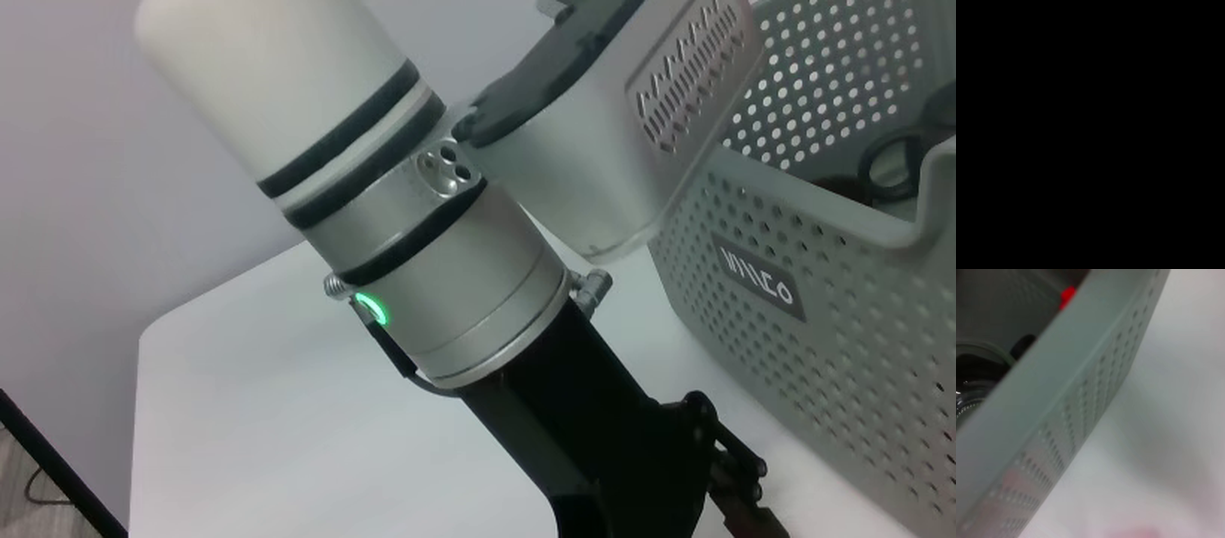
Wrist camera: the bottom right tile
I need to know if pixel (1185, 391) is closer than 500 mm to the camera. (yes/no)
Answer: yes
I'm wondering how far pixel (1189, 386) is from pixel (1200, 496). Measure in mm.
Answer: 68 mm
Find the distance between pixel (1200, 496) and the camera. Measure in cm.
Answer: 20.4 cm
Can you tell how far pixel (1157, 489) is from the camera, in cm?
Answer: 20.5 cm
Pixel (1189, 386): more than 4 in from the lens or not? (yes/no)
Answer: yes
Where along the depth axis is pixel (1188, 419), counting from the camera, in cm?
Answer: 21.8 cm
